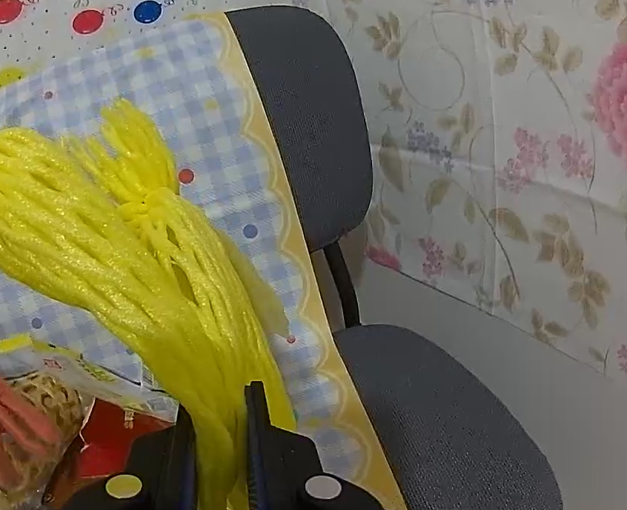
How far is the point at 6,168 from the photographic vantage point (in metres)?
0.090

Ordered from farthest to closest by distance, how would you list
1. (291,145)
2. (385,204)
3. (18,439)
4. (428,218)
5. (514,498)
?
(385,204)
(428,218)
(291,145)
(514,498)
(18,439)

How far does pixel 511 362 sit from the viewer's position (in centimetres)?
54.2

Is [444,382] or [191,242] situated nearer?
[191,242]

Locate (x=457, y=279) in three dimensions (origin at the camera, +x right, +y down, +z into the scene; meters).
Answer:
(0.190, 0.029, 0.578)

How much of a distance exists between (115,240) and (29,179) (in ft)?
0.087

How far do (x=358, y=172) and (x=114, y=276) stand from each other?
0.410 metres

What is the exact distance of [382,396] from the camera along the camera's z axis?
1.268 ft

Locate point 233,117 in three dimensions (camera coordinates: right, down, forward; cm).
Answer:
(-7.6, -13.9, 44.1)

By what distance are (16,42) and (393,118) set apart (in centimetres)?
53.9

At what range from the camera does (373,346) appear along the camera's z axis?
0.454 metres

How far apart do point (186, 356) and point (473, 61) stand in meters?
0.444

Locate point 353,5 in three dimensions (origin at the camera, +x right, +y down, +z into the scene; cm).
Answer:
(6.4, -31.4, 51.8)

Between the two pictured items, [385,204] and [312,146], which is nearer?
[312,146]

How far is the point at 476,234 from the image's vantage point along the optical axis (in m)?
0.523

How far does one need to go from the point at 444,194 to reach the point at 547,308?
0.602 feet

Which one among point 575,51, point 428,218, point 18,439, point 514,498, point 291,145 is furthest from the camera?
point 428,218

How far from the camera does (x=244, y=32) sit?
0.438 meters

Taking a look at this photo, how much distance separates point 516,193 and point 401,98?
0.182 meters

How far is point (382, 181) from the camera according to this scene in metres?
0.628

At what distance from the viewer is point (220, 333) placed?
0.350ft

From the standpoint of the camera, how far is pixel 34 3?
50.5 cm
